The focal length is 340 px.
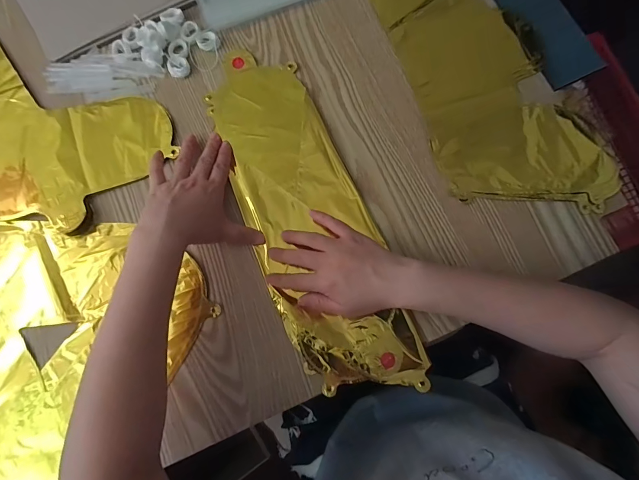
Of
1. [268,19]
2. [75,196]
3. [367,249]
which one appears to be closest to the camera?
[367,249]

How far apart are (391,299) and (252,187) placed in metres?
0.205

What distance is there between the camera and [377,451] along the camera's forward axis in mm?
353

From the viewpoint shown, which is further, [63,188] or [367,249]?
[63,188]

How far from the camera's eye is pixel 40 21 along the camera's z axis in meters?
0.443

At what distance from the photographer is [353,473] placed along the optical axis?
33.2 cm

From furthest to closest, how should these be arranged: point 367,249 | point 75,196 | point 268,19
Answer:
1. point 268,19
2. point 75,196
3. point 367,249

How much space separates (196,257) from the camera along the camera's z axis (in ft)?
1.257

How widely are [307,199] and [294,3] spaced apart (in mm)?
280

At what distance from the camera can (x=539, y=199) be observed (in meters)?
0.400

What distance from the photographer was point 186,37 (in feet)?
1.420

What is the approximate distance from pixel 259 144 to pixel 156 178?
0.403 feet

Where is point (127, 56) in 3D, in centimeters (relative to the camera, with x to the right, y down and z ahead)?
(-24.5, -23.3, 42.9)

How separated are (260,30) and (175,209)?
0.947ft

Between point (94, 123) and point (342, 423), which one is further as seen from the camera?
point (342, 423)

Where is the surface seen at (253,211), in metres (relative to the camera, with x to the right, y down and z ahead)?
(-0.078, -0.034, 0.396)

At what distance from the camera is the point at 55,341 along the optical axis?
37.0cm

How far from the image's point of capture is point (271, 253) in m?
0.379

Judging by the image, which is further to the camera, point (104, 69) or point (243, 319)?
point (104, 69)

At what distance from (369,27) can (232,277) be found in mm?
370

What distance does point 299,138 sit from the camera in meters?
0.408

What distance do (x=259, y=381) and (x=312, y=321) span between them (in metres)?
0.084

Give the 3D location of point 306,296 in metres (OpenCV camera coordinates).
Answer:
(-0.014, 0.061, 0.364)
